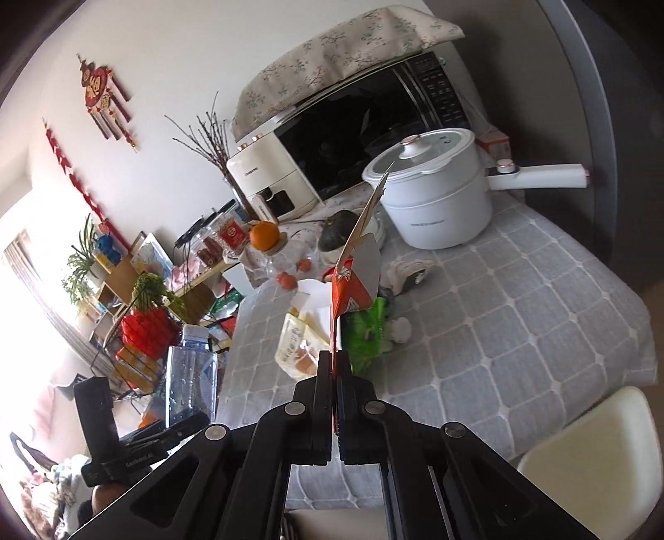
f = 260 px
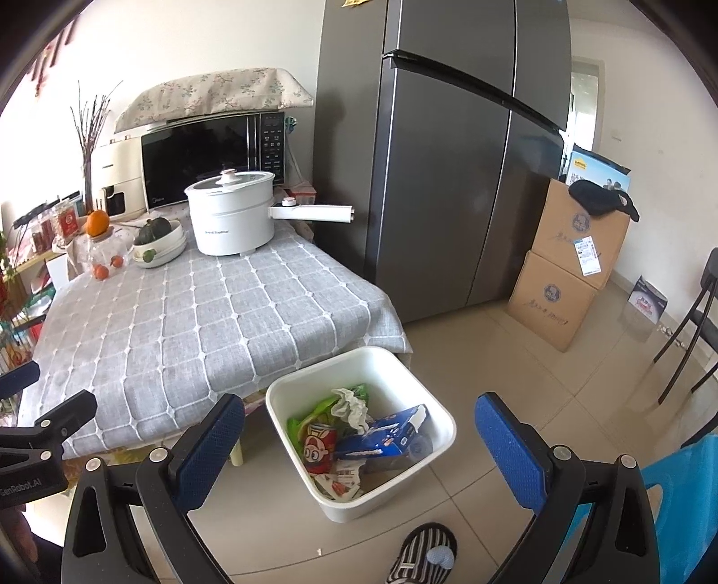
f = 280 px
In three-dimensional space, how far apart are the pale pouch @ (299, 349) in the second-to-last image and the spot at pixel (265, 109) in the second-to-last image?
approx. 523 millimetres
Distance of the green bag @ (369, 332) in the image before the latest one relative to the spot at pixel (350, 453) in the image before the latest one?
approx. 285 millimetres
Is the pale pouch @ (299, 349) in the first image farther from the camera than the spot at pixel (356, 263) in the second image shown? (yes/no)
no
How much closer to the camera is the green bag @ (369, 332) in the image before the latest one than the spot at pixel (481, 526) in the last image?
78 millimetres
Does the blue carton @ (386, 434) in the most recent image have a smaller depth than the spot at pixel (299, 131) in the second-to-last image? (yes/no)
yes
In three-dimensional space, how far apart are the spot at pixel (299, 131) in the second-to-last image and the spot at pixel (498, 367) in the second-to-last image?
approx. 624 millimetres
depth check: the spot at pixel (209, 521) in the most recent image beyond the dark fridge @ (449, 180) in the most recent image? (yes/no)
no
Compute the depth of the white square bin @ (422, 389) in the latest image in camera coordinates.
approx. 410 millimetres
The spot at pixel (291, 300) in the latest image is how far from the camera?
approx. 483 millimetres
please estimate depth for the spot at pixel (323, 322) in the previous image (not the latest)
approx. 367 millimetres
